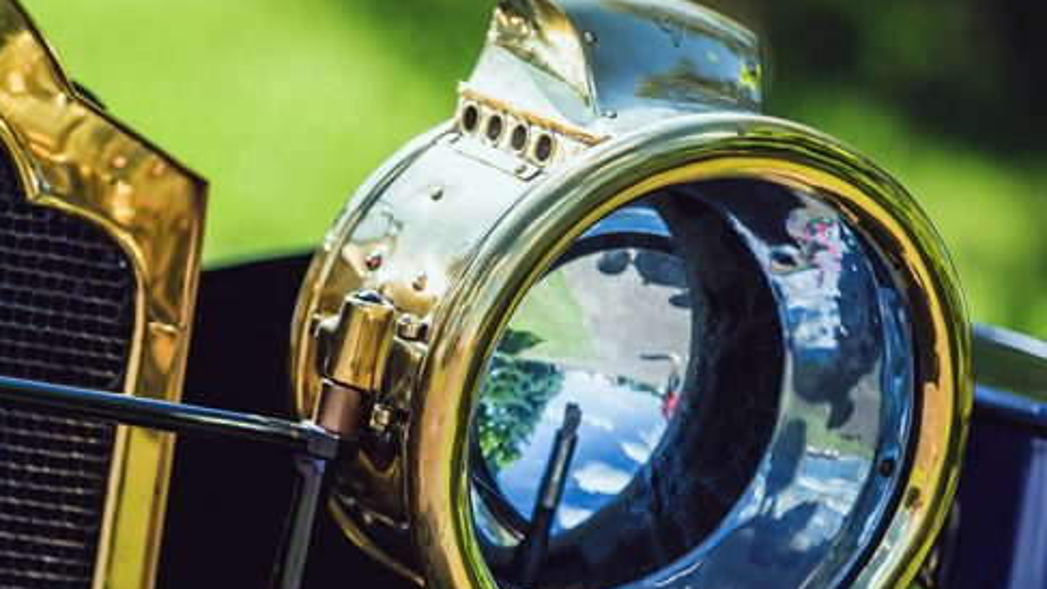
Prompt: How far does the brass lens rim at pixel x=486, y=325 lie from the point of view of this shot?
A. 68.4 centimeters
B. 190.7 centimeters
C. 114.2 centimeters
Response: C.

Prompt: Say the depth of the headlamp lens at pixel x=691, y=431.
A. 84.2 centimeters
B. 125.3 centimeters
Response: B.

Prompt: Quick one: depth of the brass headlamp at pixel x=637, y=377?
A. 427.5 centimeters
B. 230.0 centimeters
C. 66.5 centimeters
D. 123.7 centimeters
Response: D.

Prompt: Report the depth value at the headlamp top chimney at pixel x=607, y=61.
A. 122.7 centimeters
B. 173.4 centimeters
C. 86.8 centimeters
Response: A.

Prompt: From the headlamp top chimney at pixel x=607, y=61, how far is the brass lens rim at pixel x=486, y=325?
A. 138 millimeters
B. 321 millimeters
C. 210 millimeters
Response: A.

